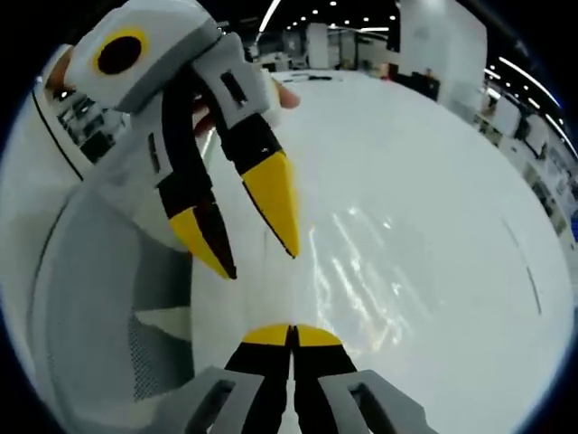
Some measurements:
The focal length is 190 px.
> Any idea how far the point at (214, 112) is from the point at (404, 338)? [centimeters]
23.8 cm.
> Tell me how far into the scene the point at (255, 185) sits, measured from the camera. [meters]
0.087 m.
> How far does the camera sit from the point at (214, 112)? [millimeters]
79 mm.
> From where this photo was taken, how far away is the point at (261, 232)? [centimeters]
23.3 cm.
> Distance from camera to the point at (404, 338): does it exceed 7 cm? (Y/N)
Y.
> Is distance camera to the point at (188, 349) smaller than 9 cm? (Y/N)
N.
